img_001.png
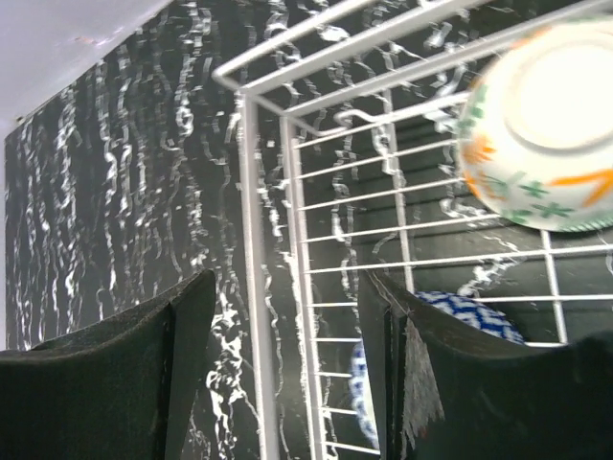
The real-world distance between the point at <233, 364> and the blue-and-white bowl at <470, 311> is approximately 268 mm.
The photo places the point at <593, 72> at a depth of 166 mm.
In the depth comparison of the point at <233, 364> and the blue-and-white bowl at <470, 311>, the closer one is the blue-and-white bowl at <470, 311>.
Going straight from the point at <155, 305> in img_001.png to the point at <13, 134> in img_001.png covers 901 mm.
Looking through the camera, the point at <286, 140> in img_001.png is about 314 mm away.
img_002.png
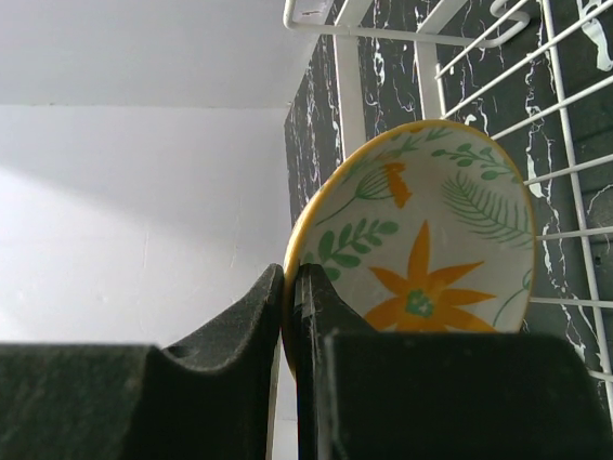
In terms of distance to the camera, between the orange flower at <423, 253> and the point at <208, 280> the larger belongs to the point at <208, 280>.
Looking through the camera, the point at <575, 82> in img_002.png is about 210 mm away.
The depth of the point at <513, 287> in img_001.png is 264 mm.
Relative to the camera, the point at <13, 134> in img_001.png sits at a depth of 768 mm.
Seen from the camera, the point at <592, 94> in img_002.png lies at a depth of 200 mm.
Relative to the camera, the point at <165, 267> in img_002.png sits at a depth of 937 mm.
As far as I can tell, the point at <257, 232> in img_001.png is 263 mm from the camera.
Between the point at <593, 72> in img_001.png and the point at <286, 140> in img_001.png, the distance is 208 mm.
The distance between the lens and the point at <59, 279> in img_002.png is 891 mm.
